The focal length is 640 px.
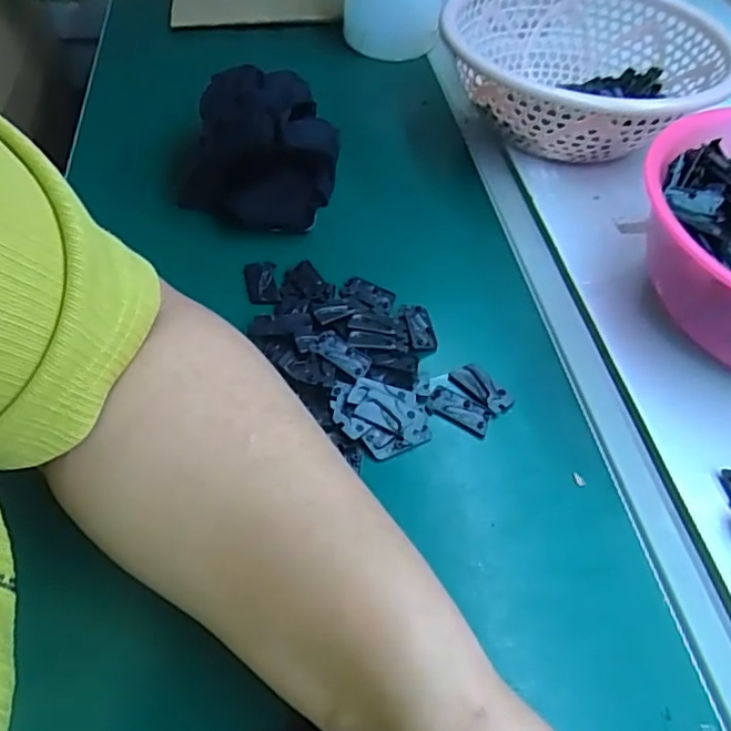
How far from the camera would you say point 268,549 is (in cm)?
21.1

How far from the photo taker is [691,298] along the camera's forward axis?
1.091ft

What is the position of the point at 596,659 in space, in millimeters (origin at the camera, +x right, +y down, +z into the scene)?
(93, 119, 268)

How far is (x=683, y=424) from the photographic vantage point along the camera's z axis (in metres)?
0.336

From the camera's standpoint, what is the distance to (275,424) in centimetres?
23.9

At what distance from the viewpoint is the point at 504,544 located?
11.73 inches

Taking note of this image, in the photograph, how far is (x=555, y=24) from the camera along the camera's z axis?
51.2 cm

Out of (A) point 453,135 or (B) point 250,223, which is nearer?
(B) point 250,223

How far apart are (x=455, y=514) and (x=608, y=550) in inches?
2.72

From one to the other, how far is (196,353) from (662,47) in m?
0.442

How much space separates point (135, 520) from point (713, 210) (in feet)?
1.030

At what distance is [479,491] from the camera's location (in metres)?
0.313

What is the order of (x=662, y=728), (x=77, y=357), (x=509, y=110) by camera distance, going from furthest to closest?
(x=509, y=110)
(x=662, y=728)
(x=77, y=357)

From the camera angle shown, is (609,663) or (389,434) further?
(389,434)

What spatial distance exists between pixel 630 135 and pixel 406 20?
230 millimetres

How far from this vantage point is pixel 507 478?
0.318 meters

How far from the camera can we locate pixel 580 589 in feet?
0.937

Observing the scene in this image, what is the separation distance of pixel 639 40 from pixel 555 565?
16.47 inches

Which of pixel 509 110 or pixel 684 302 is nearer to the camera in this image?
pixel 684 302

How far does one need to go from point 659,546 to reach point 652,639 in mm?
42

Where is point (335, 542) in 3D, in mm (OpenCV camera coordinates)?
(-10, 57, 208)

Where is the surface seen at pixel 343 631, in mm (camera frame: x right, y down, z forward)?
(-7, 79, 194)

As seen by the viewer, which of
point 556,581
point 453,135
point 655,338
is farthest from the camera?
point 453,135
